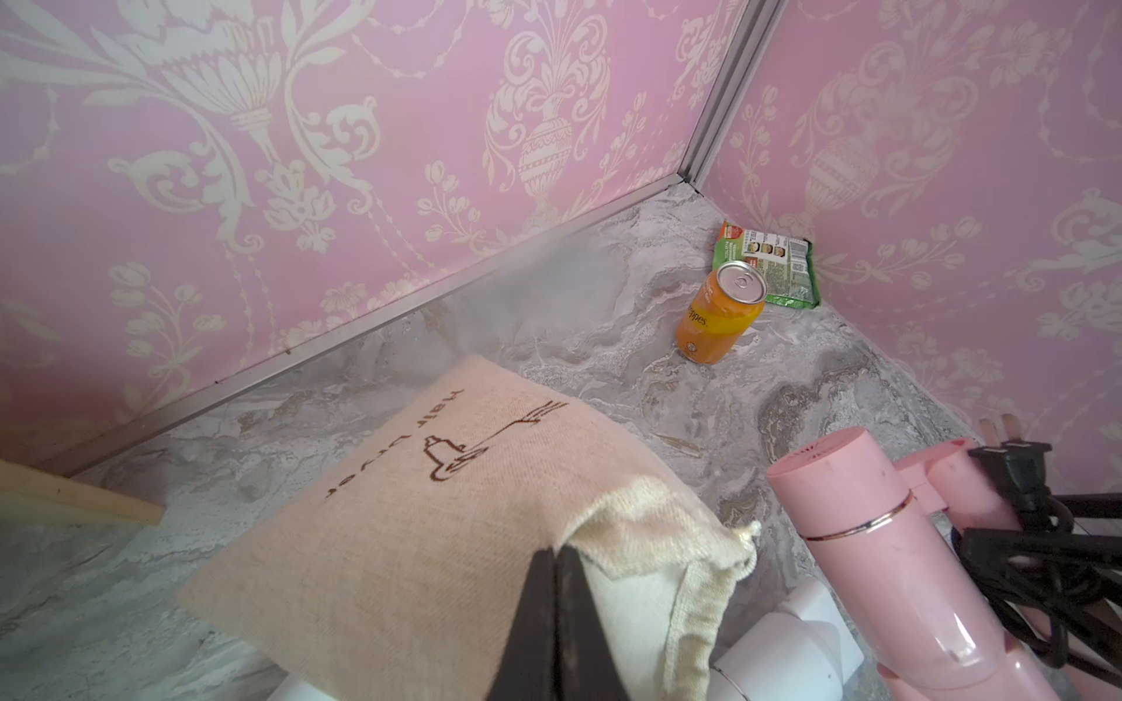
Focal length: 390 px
Which is closest to the camera between the pink hair dryer and the orange can? Answer in a sentence. Comparing the pink hair dryer and the orange can, the smaller distance from the camera belongs to the pink hair dryer.
From this photo, how wide is the orange can? Answer in a sentence. To fit around the orange can, the fingers should spread 6.1 cm.
Find the real distance, not the image one, between the pink hair dryer near (944, 651) and the orange can near (726, 305). Reply in plain English. Straight-line distance, the pink hair dryer near (944, 651) to the orange can near (726, 305): 27.4 cm.
